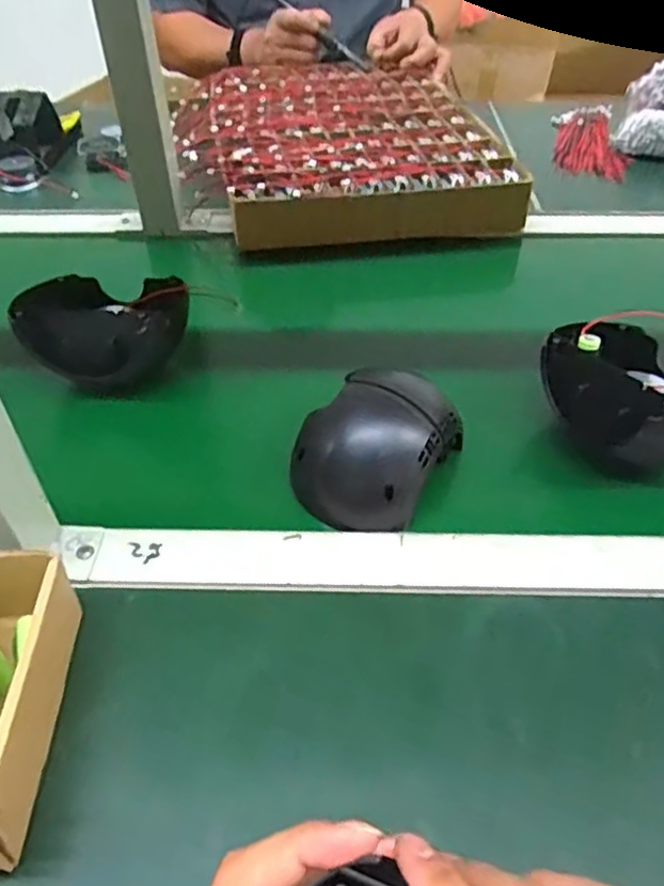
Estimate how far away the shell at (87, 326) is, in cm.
52.7
